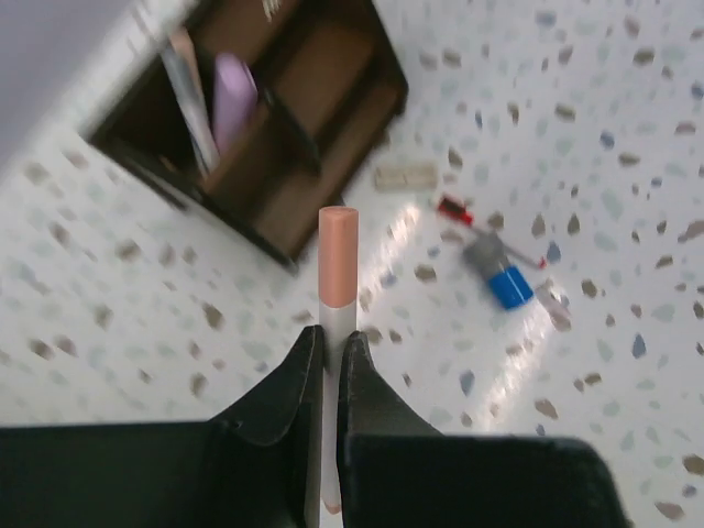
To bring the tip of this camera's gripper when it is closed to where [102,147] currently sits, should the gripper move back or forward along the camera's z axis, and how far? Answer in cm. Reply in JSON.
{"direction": "forward", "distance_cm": 11.0}

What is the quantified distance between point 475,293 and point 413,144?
0.148m

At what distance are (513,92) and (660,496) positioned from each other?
1.195 ft

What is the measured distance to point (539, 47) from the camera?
41.4cm

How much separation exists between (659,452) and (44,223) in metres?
0.571

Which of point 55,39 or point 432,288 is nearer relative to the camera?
point 432,288

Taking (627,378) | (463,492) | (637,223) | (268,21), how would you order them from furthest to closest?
(637,223) → (627,378) → (268,21) → (463,492)

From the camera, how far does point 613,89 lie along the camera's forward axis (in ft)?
1.318

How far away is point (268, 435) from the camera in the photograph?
66mm

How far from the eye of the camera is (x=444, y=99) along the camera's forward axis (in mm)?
407

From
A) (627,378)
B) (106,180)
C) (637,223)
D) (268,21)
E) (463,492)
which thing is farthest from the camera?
(106,180)

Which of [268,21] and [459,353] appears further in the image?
[459,353]

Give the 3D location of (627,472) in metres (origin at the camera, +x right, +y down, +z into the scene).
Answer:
(0.213, 0.163, 0.336)

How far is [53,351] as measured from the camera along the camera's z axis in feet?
1.228

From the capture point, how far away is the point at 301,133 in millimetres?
296

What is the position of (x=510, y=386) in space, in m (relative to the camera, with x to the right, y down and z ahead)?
(0.126, 0.098, 0.353)

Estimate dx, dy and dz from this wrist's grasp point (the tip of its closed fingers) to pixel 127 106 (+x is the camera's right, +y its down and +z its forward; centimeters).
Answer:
(-13.7, -12.5, 11.7)

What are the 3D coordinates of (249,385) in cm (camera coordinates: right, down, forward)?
(-9.3, 10.0, 36.2)

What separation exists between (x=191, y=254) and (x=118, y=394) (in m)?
0.135

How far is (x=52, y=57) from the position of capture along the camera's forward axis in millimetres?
429

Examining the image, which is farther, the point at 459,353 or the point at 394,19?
the point at 394,19

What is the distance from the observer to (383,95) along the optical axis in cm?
36.0

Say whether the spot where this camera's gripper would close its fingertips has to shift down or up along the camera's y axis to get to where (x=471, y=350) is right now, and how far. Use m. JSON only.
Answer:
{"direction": "down", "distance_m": 0.045}

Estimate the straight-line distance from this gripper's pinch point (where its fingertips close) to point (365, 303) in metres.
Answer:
0.224

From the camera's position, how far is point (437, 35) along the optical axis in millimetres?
421

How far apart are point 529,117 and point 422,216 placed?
141 mm

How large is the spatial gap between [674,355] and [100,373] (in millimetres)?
488
